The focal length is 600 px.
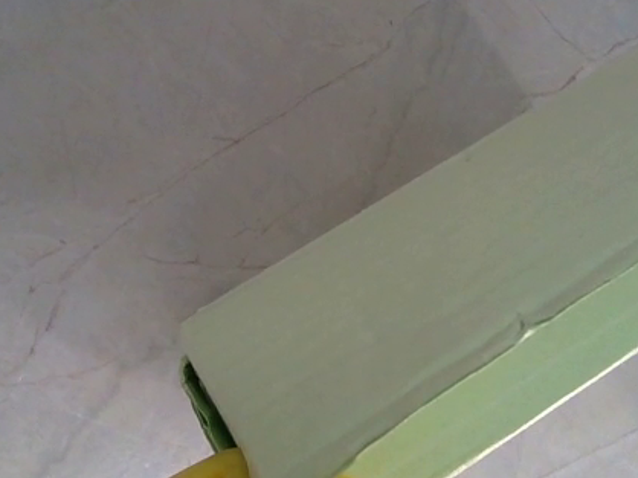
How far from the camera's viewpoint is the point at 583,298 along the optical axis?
0.088m

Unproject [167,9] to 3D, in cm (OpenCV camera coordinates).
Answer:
(-4.5, -6.8, 17.6)

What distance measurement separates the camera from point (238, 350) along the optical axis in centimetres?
8.8

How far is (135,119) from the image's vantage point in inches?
6.89

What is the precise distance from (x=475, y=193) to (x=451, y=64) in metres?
0.118

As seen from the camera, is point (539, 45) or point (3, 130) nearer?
point (3, 130)

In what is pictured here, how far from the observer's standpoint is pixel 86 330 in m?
0.175

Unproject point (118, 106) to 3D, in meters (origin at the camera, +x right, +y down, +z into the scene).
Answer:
(-0.059, -0.039, 0.173)

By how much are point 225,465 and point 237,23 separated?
14.2 centimetres

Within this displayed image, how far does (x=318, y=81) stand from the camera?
194 mm

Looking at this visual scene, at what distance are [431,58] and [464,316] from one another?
0.141m

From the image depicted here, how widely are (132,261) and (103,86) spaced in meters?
0.053

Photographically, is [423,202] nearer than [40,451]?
Yes

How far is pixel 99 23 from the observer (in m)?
0.170

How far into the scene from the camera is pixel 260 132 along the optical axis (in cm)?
18.9

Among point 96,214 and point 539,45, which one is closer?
point 96,214

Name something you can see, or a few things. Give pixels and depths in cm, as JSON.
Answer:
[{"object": "box", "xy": [461, 275], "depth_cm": 9.3}]

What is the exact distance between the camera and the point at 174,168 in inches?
7.11
